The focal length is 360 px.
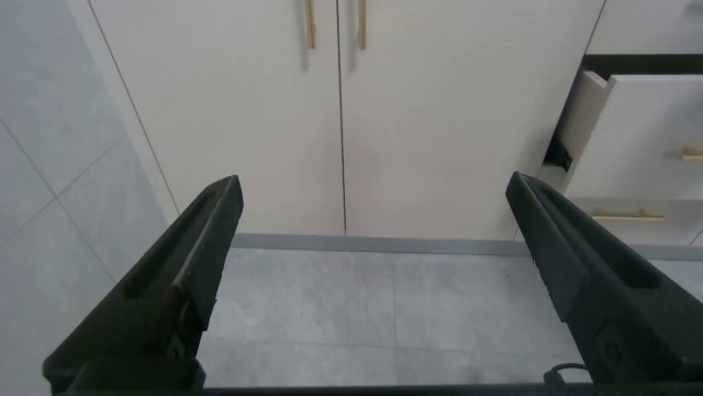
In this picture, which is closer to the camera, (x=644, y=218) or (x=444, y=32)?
(x=444, y=32)

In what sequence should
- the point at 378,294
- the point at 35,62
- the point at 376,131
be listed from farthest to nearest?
the point at 378,294 → the point at 376,131 → the point at 35,62

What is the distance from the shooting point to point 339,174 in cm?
81.0

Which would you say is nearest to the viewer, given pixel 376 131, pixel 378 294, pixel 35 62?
pixel 35 62

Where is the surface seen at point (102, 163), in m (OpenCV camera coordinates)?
(-0.476, -0.071, 0.677)

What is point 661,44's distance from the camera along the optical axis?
60.0 centimetres

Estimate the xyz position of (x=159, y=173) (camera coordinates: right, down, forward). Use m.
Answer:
(-0.441, -0.062, 0.818)

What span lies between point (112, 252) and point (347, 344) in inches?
21.44

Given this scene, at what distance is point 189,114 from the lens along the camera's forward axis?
0.719 metres

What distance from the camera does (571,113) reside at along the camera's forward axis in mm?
676

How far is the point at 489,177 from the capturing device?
79.8cm

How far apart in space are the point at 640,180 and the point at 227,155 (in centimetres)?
83.9

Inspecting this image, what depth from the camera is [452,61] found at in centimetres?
63.0

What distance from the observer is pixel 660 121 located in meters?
0.598

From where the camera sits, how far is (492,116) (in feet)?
2.291

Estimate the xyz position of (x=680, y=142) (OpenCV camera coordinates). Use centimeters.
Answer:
(57.8, -10.1, 62.1)

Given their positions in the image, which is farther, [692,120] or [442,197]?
[442,197]

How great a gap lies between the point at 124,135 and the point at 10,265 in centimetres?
32.3

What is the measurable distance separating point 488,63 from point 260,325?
0.768 m

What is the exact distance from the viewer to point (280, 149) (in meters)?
0.768

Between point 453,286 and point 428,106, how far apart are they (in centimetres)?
51.0

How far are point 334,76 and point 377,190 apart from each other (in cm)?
28.8

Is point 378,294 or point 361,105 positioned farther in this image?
point 378,294
